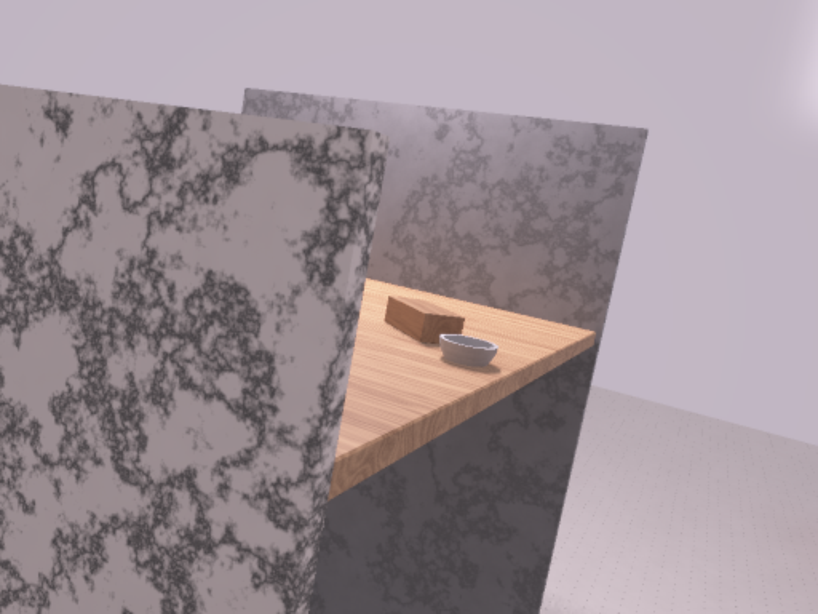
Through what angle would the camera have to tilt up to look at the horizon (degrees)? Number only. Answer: 8
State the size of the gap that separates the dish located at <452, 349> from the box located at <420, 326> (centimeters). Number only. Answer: 4.8
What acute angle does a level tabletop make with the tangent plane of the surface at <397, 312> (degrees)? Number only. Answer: 90
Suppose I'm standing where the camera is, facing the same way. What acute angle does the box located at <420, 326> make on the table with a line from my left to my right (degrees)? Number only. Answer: 66
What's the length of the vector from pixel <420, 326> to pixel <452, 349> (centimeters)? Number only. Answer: 10.8
